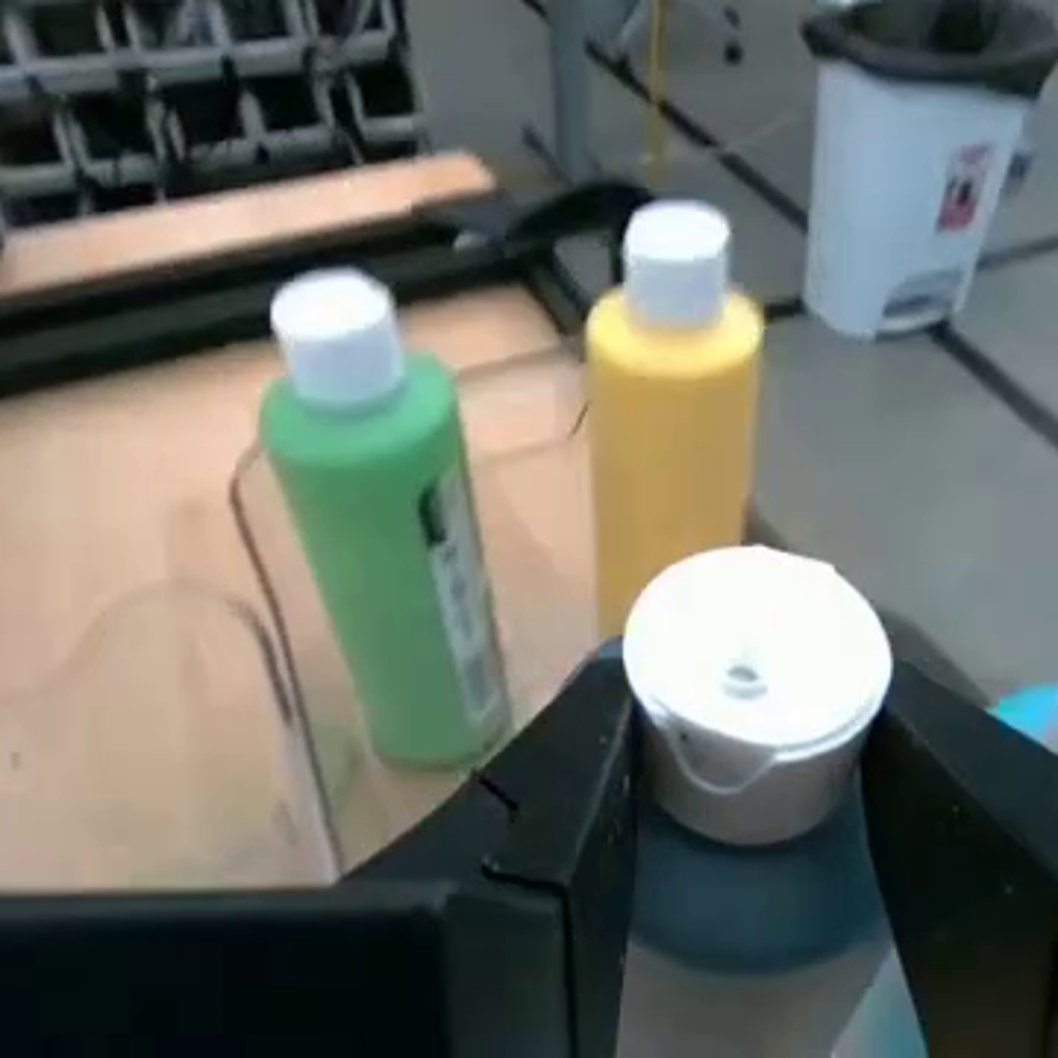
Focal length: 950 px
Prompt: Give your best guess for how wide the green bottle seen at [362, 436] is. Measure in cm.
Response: Approx. 4.5 centimeters.

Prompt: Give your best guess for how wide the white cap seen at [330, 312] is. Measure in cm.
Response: Approx. 2.6 centimeters.

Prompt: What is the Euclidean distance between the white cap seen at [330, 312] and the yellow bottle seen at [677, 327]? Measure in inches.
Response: Approx. 3.5 inches.

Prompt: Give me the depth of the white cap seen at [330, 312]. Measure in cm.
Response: Approx. 22.3 centimeters.

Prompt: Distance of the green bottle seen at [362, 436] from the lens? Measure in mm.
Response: Approx. 226 millimeters.

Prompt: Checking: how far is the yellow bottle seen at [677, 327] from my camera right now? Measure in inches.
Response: Approx. 10.0 inches.

